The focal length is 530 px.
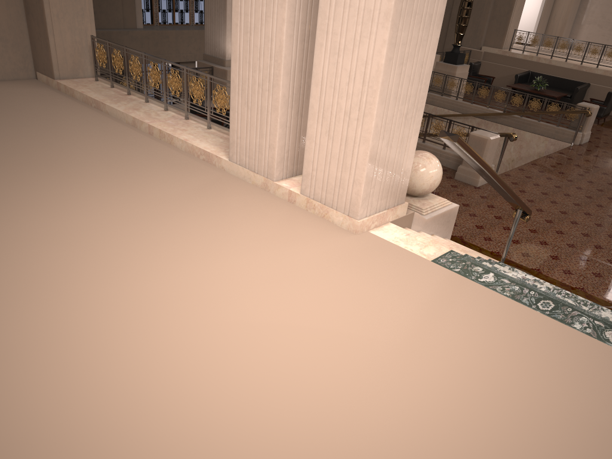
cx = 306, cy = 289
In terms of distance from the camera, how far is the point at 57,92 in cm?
756

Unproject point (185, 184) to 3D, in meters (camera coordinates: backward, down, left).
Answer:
(-5.12, -1.02, 1.17)

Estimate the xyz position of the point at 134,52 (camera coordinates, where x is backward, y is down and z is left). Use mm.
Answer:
(-15572, -7010, 5064)

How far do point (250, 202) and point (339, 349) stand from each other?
2227 millimetres

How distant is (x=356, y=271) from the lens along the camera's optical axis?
13.1ft

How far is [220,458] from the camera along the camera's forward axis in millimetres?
2410

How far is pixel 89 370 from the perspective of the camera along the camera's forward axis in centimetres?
282

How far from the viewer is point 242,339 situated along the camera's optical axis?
3164 millimetres

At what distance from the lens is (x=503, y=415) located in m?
2.83

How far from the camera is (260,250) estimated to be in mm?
4133

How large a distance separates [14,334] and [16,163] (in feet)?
9.46

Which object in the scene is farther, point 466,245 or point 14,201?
point 466,245

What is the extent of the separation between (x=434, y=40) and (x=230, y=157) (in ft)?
7.47

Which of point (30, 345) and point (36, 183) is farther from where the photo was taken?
point (36, 183)

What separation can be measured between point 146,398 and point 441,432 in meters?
1.51

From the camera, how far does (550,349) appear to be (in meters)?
3.38

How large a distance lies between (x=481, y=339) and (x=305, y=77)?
9.42 feet

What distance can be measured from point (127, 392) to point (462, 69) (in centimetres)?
1393

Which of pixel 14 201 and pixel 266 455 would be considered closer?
pixel 266 455

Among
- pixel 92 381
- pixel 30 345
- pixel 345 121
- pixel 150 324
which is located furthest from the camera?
pixel 345 121

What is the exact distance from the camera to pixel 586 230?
301 inches

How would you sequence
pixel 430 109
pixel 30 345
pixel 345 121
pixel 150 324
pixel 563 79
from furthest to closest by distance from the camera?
1. pixel 563 79
2. pixel 430 109
3. pixel 345 121
4. pixel 150 324
5. pixel 30 345

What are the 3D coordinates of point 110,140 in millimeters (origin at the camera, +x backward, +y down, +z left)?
(-6030, -1716, 2235)
